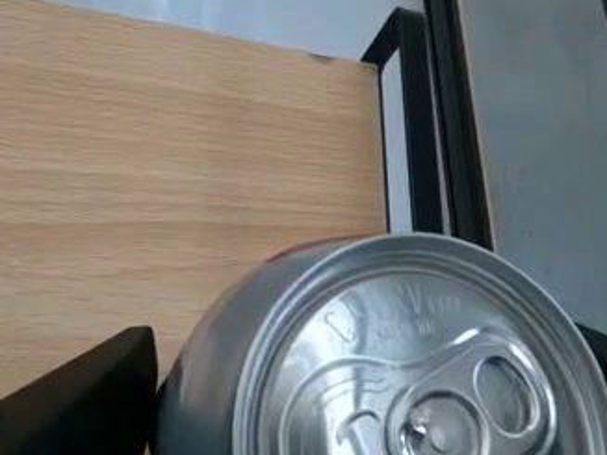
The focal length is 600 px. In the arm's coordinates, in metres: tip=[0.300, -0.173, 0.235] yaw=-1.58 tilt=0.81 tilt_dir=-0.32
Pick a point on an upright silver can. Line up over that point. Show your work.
Upright silver can: at (400, 418)
Spot straight below the gripper: (353, 359)
Offset right in the picture ≈ -0.006 m (as if seen from straight overhead; perspective puts the point's pixel right of the landing spot)
Offset up in the picture ≈ -0.015 m
Picture right, in the arm's axes = (cos(yaw), sin(yaw)) = (cos(-1.58), sin(-1.58)) = (-0.009, -1.000)
Picture up, in the arm's axes = (-sin(yaw), cos(yaw)) = (1.000, -0.009)
Move = offset right * picture right + offset up * picture up = -0.006 * (-0.009, -1.000) + (-0.015) * (1.000, -0.009) = (-0.015, 0.006) m
Target = tip + move = (0.300, -0.173) + (-0.015, 0.006) = (0.285, -0.167) m
Distance to move = sqrt((-0.015)^2 + 0.006^2) = 0.016 m
Already lined up (within 0.02 m)? 0.016 < 0.02, so yes
